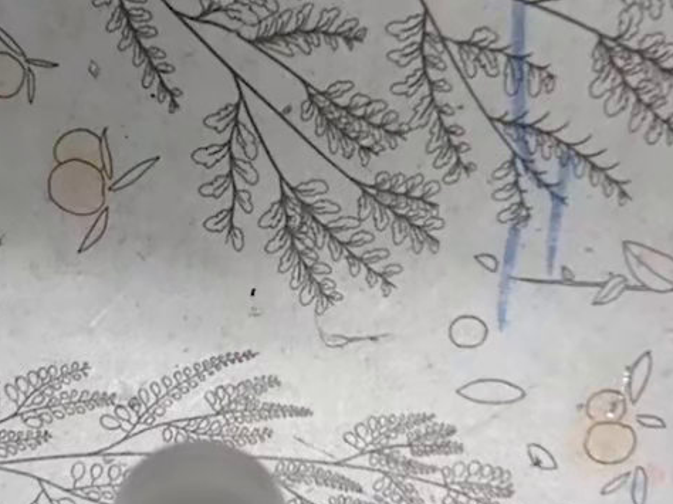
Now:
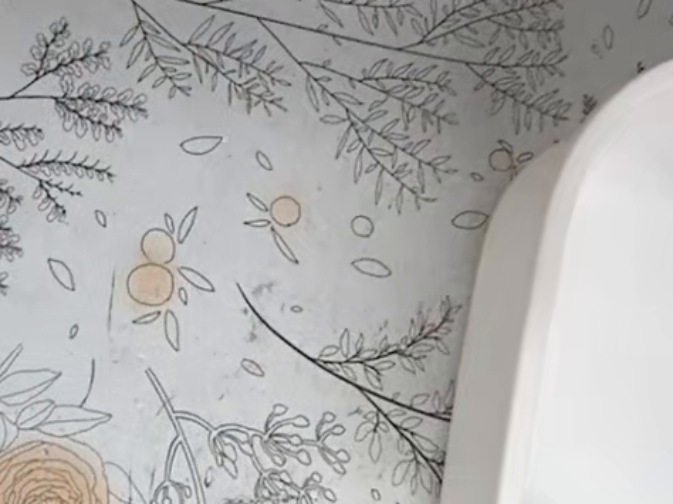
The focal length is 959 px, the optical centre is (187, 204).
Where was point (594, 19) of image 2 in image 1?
out of view
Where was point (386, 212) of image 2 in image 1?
out of view
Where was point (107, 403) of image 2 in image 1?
out of view
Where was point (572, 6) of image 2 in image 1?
out of view
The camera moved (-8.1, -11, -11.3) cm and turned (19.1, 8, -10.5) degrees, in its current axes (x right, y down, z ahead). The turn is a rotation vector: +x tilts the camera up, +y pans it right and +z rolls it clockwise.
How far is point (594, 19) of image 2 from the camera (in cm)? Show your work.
Same point in image 1: out of view, so can't triangulate
Depth ≈ 27.8 cm
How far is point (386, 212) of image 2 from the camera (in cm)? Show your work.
Same point in image 1: out of view, so can't triangulate
Depth ≈ 26.9 cm
